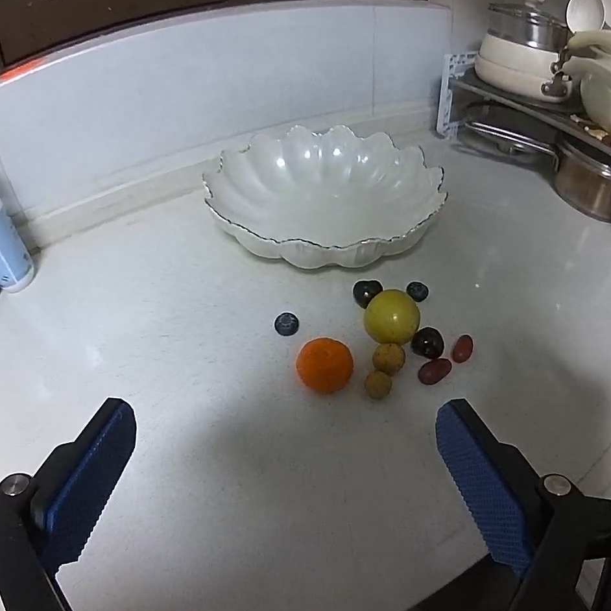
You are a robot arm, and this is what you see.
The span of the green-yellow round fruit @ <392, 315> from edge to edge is 5 cm.
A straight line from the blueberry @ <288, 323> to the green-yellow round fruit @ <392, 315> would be 10 cm long.
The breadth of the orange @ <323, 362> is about 5 cm.
